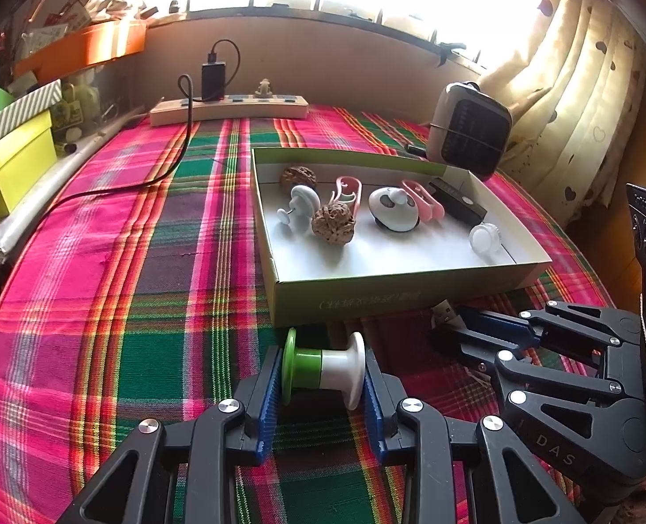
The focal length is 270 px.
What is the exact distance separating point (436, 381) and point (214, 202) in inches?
7.90

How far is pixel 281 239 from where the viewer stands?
0.587 ft

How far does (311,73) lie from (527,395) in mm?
630

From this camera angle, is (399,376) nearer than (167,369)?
No

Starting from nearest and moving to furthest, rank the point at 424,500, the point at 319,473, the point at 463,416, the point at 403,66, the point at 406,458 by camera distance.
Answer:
the point at 424,500, the point at 406,458, the point at 319,473, the point at 463,416, the point at 403,66

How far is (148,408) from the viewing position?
9.2 centimetres

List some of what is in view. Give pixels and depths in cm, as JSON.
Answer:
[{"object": "glossy green-and-white plastic spool", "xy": [325, 369], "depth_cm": 9.8}]

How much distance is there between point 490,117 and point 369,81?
33.8 centimetres

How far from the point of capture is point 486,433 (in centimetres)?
5.6

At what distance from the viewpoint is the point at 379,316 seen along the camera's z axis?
153mm

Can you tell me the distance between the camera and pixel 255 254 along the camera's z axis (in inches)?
6.69

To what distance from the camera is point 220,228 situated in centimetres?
18.0

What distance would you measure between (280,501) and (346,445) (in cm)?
3.9

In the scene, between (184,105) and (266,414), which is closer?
(266,414)

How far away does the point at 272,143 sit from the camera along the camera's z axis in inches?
11.78

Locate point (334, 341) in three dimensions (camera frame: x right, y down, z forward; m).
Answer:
(0.006, 0.041, 0.137)

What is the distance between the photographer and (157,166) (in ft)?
0.759

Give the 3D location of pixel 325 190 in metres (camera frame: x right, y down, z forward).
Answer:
(0.002, -0.063, 0.234)
